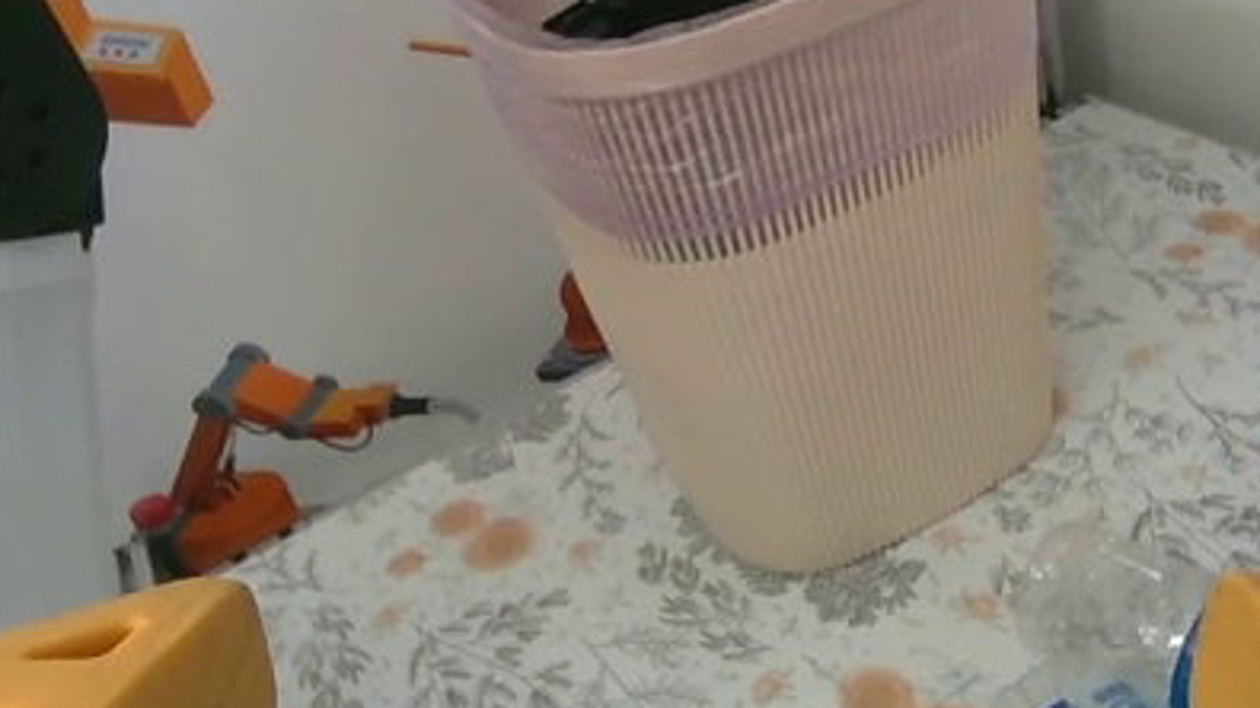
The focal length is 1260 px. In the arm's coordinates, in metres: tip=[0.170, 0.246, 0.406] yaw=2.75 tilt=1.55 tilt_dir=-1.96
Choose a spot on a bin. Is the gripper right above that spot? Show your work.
Bin: at (818, 250)
Where the gripper would land: below the picture
Gap right in the picture ≈ -0.005 m
Gap up in the picture ≈ 0.376 m
Picture right, in the arm's axes = (cos(yaw), sin(yaw)) = (cos(2.75), sin(2.75)) = (-0.924, 0.382)
Picture up, in the arm's axes = (-sin(yaw), cos(yaw)) = (-0.382, -0.924)
Move = gap right × picture right + gap up × picture up = -0.005 × (-0.924, 0.382) + 0.376 × (-0.382, -0.924) = (-0.139, -0.349) m
Target = tip + move = (0.170, 0.246) + (-0.139, -0.349) = (0.031, -0.103) m
Length of the move = √((-0.139)² + (-0.349)²) = 0.376 m
Lined up (within 0.02 m)? 0.376 ≥ 0.02, so no
